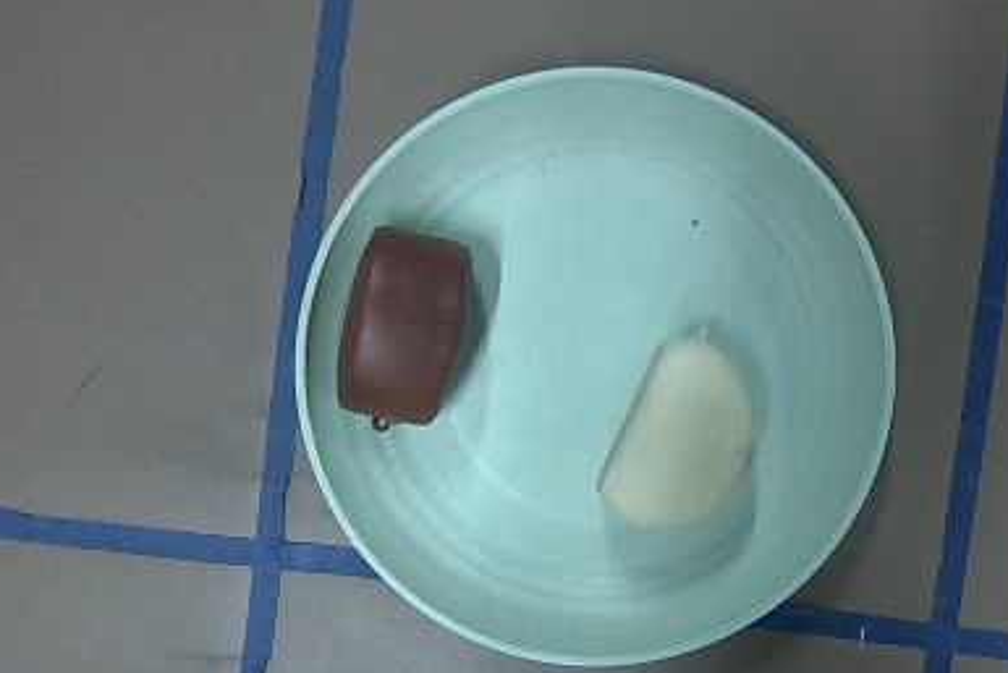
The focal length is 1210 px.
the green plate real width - 200 mm
